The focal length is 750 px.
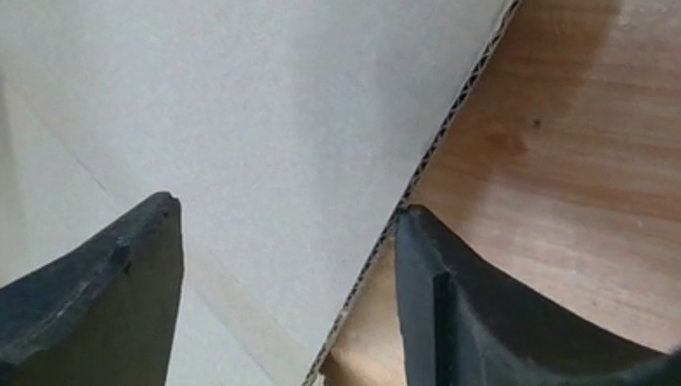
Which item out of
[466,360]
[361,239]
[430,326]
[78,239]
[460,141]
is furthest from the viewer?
[78,239]

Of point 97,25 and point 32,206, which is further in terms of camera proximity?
point 32,206

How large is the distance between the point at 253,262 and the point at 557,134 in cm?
10.4

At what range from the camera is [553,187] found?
6.10 inches

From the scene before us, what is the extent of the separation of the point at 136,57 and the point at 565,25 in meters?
0.140

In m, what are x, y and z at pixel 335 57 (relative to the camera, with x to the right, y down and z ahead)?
(-0.001, -0.033, 0.178)

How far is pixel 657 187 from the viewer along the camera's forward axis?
0.141 metres

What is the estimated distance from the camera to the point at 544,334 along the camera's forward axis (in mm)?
81

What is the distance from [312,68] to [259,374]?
4.06 inches

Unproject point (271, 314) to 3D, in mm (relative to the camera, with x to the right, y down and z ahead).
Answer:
(-21, 35, 222)

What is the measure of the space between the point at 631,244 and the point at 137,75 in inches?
6.10

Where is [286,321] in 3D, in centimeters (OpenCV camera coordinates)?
(-1.6, 3.7, 22.0)

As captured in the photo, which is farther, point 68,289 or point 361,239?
point 361,239

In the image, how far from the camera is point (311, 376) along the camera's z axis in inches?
8.62

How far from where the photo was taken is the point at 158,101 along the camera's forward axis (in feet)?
0.754

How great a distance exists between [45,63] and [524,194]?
19.0 centimetres

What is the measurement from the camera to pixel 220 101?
0.210m

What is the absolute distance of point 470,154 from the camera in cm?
16.6

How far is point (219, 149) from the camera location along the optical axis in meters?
0.217

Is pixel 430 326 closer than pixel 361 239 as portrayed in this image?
Yes

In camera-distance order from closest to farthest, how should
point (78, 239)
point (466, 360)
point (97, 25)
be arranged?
point (466, 360) < point (97, 25) < point (78, 239)

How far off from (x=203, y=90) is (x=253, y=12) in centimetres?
3.3

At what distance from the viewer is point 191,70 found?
214 mm
